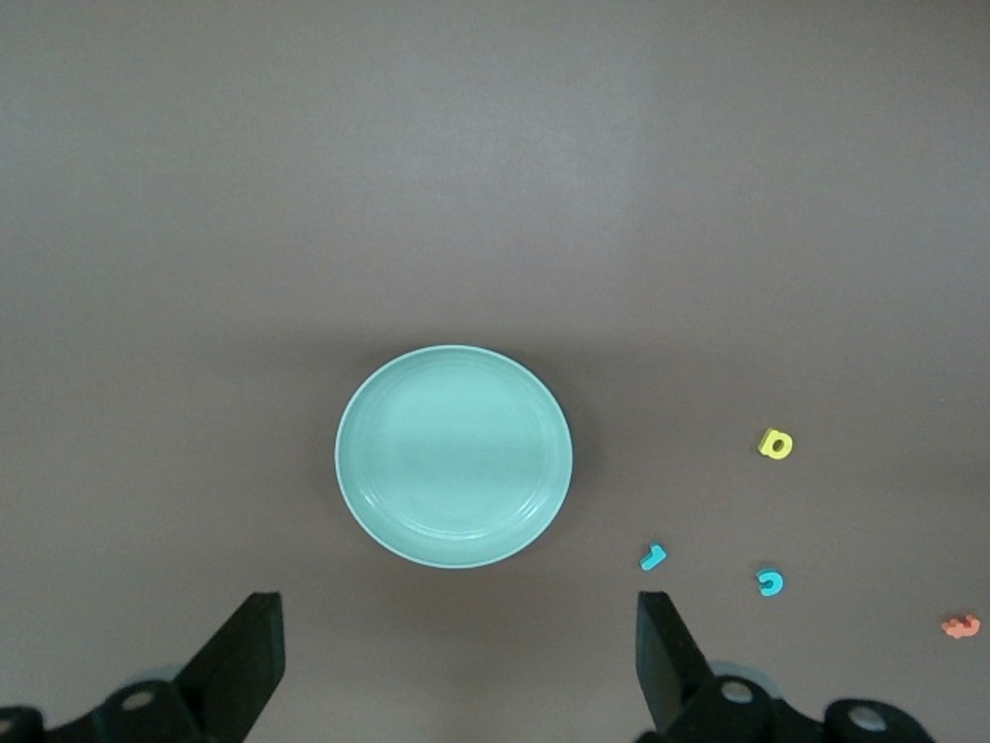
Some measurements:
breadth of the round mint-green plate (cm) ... 19.6
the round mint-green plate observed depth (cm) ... 51.9
